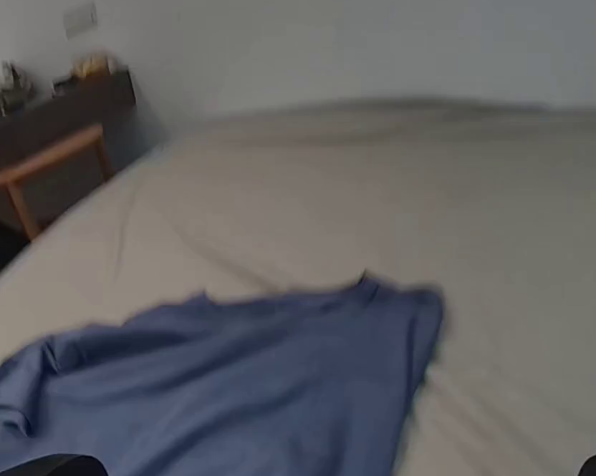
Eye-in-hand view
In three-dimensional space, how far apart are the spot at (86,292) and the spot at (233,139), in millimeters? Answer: 806 mm
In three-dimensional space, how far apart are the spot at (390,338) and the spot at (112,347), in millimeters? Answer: 365 mm
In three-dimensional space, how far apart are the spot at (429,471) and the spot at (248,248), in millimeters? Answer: 483 mm
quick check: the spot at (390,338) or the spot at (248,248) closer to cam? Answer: the spot at (390,338)
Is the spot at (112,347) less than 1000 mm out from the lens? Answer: yes
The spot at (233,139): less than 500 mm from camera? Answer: no
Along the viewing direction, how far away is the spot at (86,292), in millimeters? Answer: 678 mm
